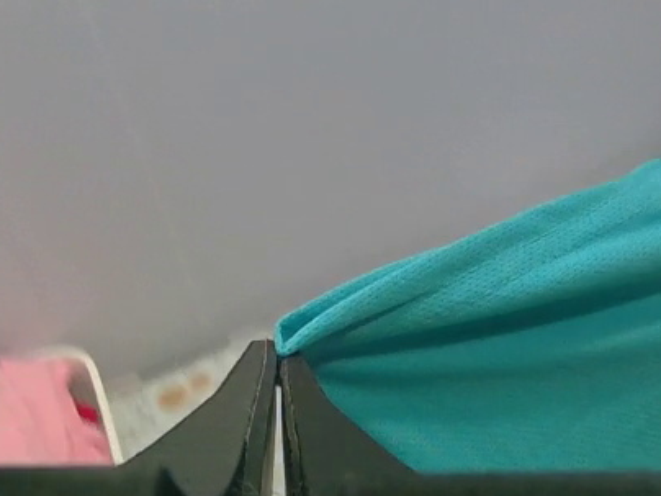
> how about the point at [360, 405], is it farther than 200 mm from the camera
No.
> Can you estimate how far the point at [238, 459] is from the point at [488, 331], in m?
That's roughly 0.087 m.
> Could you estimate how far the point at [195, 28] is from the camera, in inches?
Roughly 25.8 in.
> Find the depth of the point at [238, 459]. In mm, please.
Depth: 80 mm.
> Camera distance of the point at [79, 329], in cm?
Looks like 77.7 cm.
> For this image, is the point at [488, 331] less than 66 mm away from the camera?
No.
